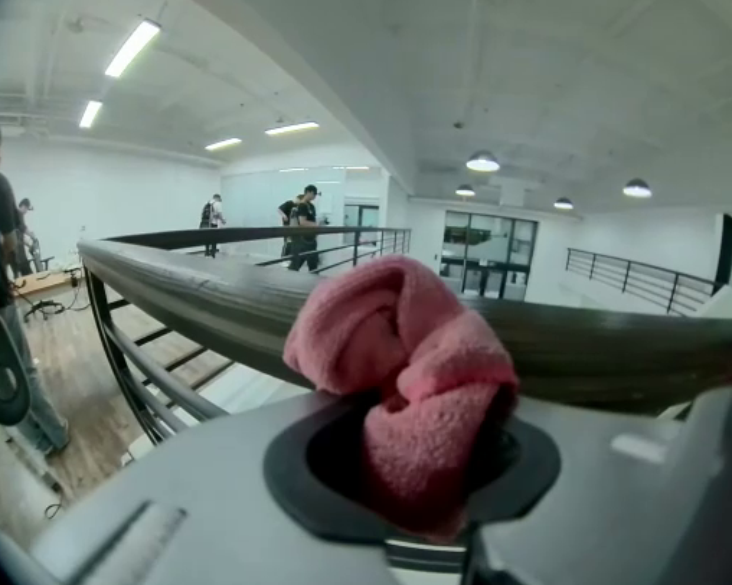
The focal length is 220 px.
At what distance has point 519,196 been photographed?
173.30 inches

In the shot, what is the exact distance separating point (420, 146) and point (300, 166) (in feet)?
10.496

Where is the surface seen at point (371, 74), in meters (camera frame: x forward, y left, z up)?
(1.699, 0.040, 2.369)

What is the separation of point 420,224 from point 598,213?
586.7cm

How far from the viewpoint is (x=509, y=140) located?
11.695 feet

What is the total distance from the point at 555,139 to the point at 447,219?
4328 mm

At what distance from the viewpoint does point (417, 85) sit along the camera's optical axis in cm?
262.0

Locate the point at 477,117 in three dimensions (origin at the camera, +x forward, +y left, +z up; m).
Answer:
(3.129, -2.132, 3.505)

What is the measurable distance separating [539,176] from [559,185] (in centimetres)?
84.1

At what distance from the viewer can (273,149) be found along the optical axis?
501.4cm

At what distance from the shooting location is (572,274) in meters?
5.218

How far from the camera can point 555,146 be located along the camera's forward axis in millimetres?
3103

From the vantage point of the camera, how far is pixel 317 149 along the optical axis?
481.4 cm

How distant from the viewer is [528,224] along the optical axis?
6.162m

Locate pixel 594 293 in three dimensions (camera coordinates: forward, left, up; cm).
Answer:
(409.3, -633.6, -18.4)

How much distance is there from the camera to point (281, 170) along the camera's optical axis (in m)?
5.003

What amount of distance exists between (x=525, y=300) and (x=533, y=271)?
1.150m

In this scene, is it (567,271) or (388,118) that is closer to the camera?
(388,118)

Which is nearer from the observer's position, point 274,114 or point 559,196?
point 274,114

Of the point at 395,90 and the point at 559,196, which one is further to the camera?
the point at 559,196

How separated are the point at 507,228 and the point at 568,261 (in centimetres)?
252.9

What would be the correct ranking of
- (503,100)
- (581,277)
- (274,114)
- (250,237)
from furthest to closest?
(581,277), (274,114), (503,100), (250,237)

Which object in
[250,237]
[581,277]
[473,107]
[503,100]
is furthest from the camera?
[581,277]
